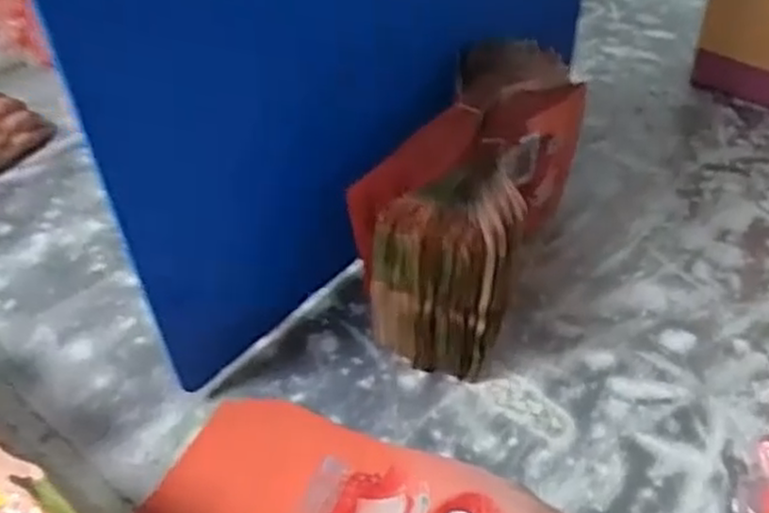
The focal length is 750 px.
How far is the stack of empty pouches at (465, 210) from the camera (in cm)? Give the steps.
Edge pixels: (533, 42), (389, 351)
Actual span ≈ 30.8 cm
Apparent span = √((533 - 389)² + (351 - 42)²) = 341 px
Distance = focal length · actual span / apparent span = 750 · 30.8 / 341 = 67.7 cm
